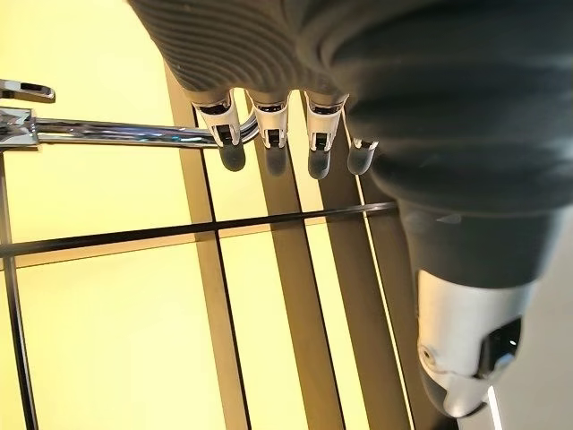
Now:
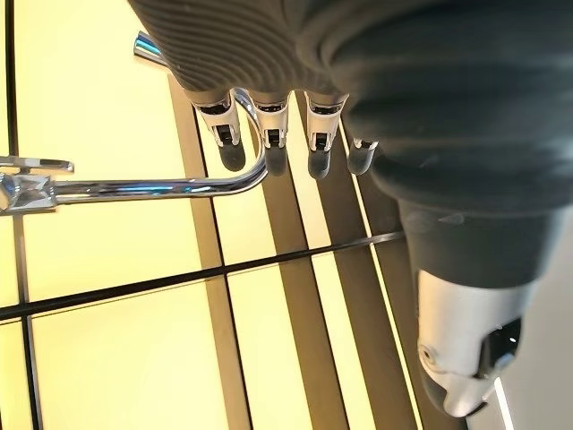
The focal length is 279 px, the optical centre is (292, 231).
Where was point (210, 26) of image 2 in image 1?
on the gripper
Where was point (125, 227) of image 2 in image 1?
[113, 181]
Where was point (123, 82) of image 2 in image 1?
[108, 29]
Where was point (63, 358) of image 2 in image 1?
[52, 309]
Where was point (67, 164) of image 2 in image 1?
[48, 90]
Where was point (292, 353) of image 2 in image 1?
[282, 314]
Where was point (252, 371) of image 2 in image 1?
[242, 329]
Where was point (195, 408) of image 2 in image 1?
[187, 361]
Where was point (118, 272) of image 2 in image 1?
[107, 227]
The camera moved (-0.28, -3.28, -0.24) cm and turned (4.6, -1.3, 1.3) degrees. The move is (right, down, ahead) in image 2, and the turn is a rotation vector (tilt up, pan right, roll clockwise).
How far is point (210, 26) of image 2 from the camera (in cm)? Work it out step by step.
Same point in image 1: it moves with the camera, so can't triangulate
Depth by eye ≈ 6.6 cm
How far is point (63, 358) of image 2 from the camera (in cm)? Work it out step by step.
Same point in image 1: (52, 309)
Lens distortion: small
Without the rotation = (52, 309) rotated by (-4.6, 1.3, -1.3) degrees = (59, 337)
Parallax in y = 337 − 358 = -21 px
Pixels from centre = 337 − 231 = 106 px
Depth = (focal length × move down − pixels from centre × move ahead) ÷ parallax = (279 × (-3.28) − 106 × (-0.24)) ÷ (-21) = (-915.12 − (-25.44)) ÷ (-21) = -889.68 ÷ (-21) = 42.4 cm
